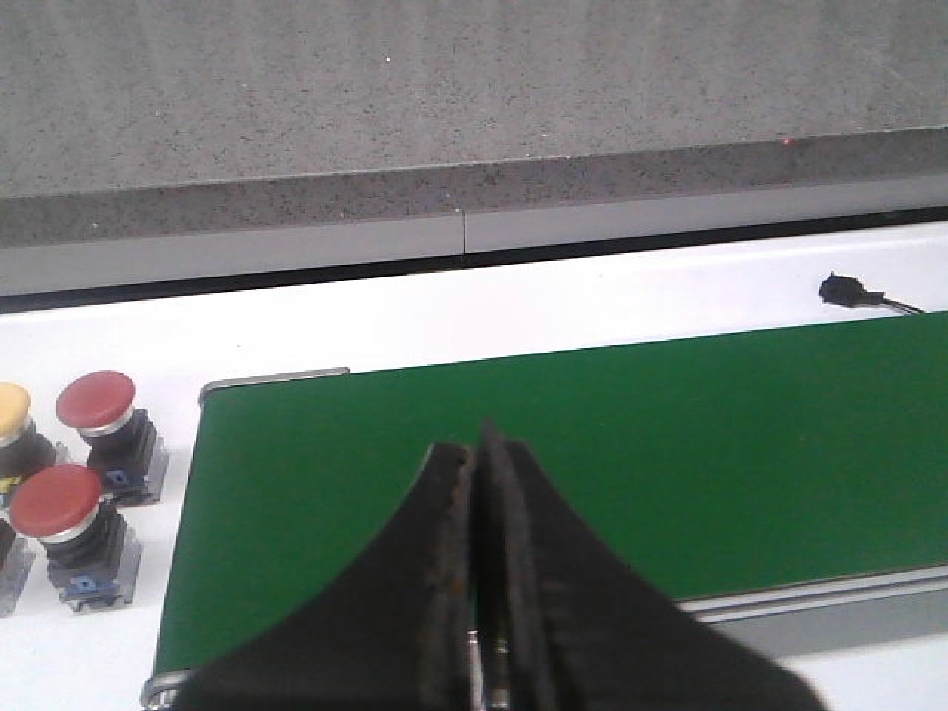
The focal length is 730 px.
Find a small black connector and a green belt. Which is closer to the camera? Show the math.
Small black connector: pixel (845, 289), depth ≈ 53.9 cm
Green belt: pixel (682, 446), depth ≈ 36.1 cm
Depths: 36.1 < 53.9
Closer: green belt
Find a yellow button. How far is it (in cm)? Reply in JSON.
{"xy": [9, 411], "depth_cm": 37.5}
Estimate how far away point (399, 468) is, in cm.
35.3
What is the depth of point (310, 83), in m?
0.604
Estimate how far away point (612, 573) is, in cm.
7.4
